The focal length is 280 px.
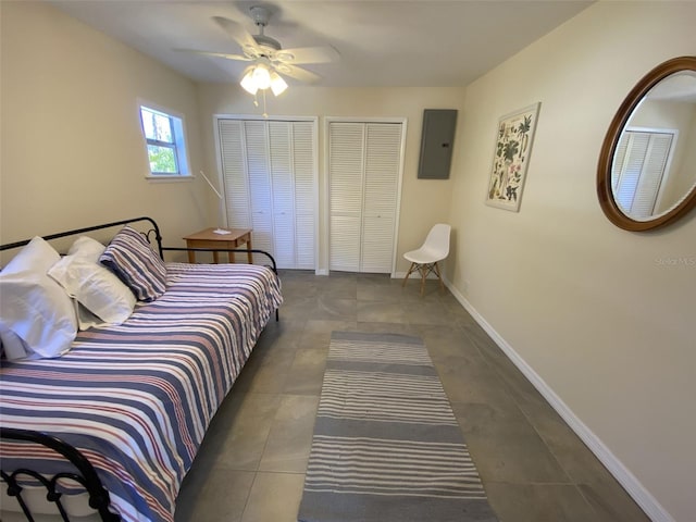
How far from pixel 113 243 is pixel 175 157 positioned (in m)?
1.84

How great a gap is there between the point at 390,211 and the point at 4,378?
3.59 metres

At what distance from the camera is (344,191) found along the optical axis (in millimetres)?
3844

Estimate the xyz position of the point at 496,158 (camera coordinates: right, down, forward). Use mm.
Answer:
(1415, -980, 2691)

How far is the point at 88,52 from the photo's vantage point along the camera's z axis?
6.71 feet

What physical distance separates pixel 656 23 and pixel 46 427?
2933mm

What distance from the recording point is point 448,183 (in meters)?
3.76

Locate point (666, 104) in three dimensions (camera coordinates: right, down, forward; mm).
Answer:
(1446, -709, 1283)

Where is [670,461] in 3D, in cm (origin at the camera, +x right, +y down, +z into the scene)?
(138, 86, 121)

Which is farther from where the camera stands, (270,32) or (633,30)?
(270,32)

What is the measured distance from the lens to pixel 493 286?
268 centimetres

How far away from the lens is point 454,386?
6.66 ft

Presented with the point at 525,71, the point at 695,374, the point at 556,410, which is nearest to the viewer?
the point at 695,374

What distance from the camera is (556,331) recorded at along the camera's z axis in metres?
1.88

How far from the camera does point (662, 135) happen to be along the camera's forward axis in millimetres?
1301

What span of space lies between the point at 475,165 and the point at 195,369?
3.21 metres

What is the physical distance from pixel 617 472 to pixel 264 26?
3.36m

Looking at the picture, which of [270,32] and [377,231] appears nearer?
[270,32]

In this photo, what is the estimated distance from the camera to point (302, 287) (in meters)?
3.65

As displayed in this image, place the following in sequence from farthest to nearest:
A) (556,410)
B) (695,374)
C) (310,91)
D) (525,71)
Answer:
(310,91) → (525,71) → (556,410) → (695,374)

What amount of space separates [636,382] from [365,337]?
1740mm

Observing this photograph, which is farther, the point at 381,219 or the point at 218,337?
the point at 381,219

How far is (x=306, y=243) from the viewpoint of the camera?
13.4 ft
